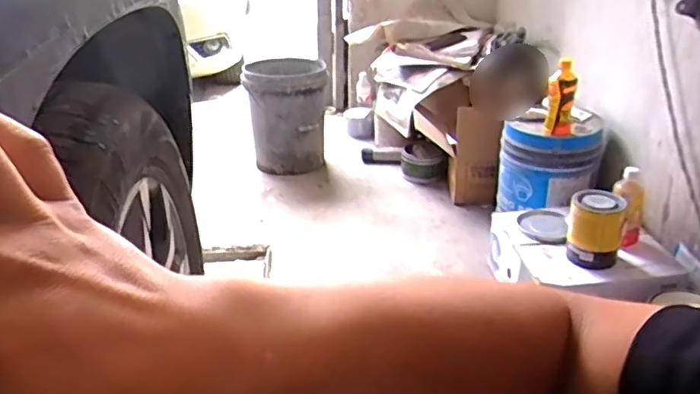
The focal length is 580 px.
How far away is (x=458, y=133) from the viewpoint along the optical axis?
188.5cm

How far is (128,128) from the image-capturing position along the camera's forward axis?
63.6cm

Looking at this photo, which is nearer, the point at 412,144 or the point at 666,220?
the point at 666,220

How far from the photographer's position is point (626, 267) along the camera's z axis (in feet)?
4.110

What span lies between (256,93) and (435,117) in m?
0.649

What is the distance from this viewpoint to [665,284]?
4.055ft

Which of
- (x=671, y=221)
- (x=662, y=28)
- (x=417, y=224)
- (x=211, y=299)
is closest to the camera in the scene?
(x=211, y=299)

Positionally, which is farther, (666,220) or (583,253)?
(666,220)

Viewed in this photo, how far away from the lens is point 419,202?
191.5 cm

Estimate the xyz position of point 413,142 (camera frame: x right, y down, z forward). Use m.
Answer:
(0.233, -0.200, 2.124)

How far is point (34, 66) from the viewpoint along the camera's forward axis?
14.12 inches

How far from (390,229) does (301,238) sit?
11.09 inches

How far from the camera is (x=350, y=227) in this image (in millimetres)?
1817

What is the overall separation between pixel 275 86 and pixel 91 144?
1.544m

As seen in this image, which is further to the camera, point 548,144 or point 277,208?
point 277,208

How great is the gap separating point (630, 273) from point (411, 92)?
103.8 centimetres

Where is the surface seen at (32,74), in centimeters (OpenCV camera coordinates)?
(-19.5, -7.6, 35.6)

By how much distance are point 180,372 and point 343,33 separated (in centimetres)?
255.1

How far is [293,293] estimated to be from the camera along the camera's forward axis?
236 millimetres

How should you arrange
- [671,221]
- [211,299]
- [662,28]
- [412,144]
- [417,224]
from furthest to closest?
[412,144]
[417,224]
[671,221]
[662,28]
[211,299]

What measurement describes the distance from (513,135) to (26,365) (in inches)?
59.66

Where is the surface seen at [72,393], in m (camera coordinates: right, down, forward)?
(-0.082, 0.058, 0.172)

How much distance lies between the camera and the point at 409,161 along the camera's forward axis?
7.021ft
